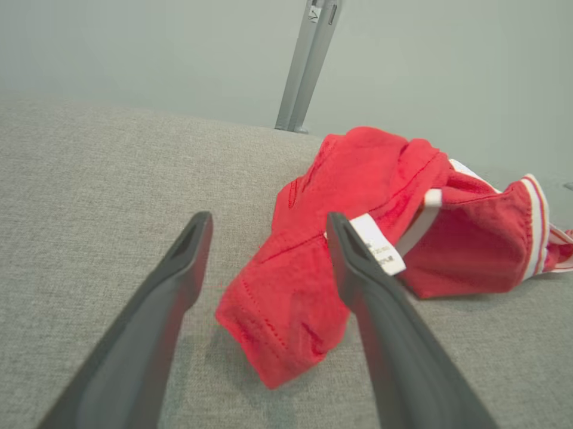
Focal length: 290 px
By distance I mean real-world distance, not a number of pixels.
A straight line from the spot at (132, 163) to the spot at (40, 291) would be 12.6 centimetres long.
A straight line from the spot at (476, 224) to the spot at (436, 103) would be 67.7 centimetres long.
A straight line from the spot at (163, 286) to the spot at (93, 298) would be 10.6 centimetres long.
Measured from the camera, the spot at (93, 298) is 14.5 centimetres away.
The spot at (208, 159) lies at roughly 26.7 centimetres from the camera.
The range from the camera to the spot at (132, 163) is 23.4 centimetres.
